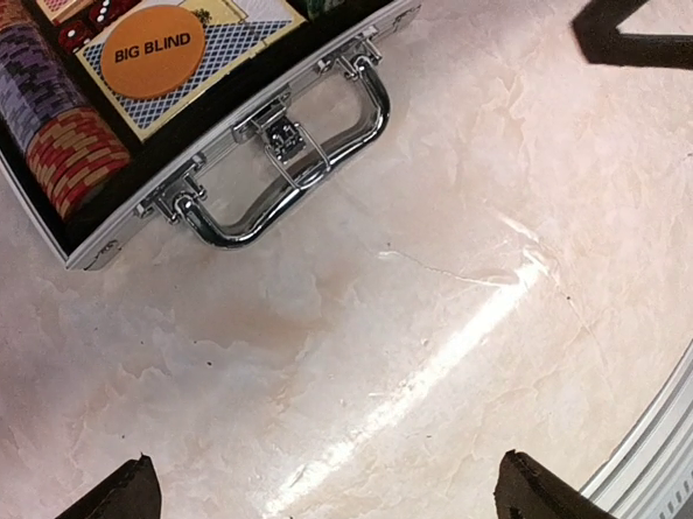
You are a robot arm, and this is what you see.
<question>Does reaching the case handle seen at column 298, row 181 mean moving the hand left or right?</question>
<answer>left</answer>
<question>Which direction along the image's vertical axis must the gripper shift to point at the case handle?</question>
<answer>up</answer>
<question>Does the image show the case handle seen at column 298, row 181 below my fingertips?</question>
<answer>no</answer>
